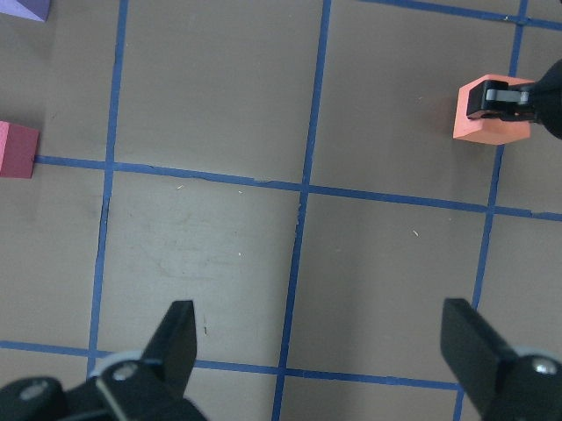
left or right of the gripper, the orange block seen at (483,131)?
right

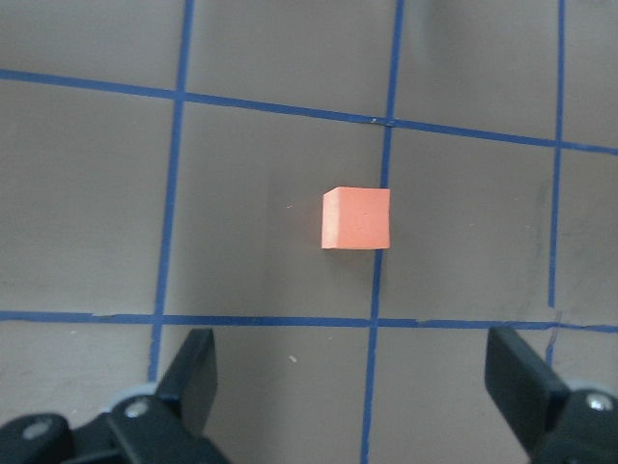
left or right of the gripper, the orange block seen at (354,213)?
right

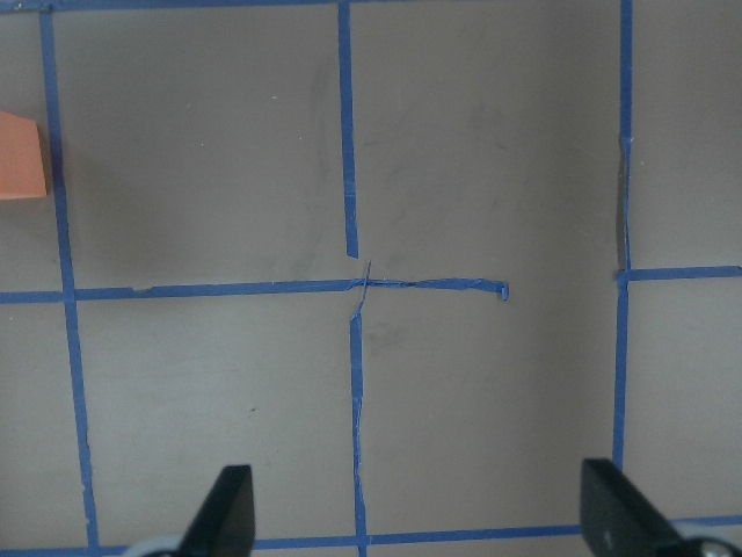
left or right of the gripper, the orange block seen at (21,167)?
left

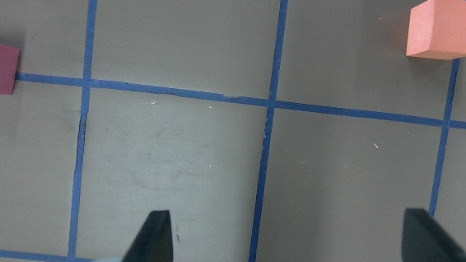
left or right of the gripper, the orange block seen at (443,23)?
right

